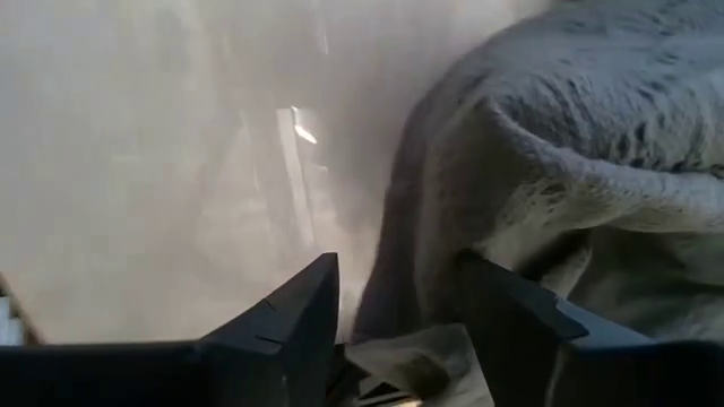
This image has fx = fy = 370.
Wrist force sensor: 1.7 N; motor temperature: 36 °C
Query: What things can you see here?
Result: I can see a crumpled grey cloth, a pale shiny surface and the dark fingers of a gripper.
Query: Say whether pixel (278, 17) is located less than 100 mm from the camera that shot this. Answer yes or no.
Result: No.
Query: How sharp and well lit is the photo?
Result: The photo is rather blurry and dim, with a bright glint of light reflected on the pale surface.
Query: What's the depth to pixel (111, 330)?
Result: 275 mm.
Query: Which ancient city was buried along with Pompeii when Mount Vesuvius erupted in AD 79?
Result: Herculaneum was also buried by the eruption of Mount Vesuvius in AD 79.
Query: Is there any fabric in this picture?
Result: Yes, there is a piece of crumpled fabric on the right side.
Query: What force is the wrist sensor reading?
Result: The wrist force sensor is reading 1.7 N.
